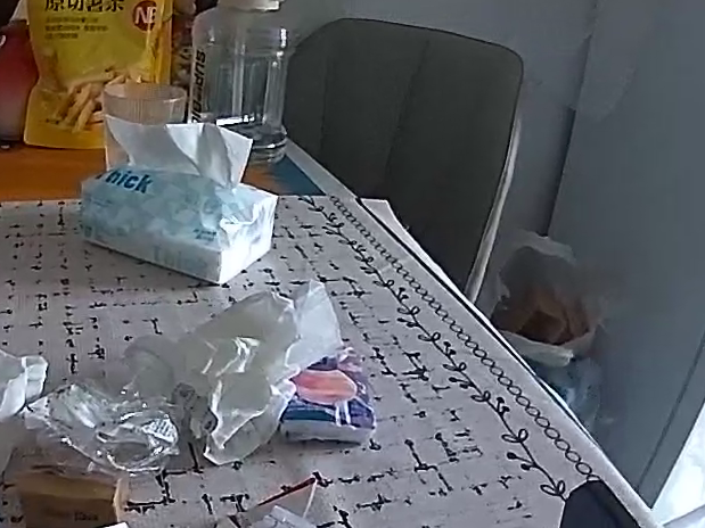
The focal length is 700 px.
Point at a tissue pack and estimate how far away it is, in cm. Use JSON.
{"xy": [175, 204], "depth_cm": 54.6}
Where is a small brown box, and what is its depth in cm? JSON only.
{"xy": [62, 502], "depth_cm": 29.6}
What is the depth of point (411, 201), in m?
1.05
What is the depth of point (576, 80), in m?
1.34
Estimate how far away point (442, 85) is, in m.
1.02
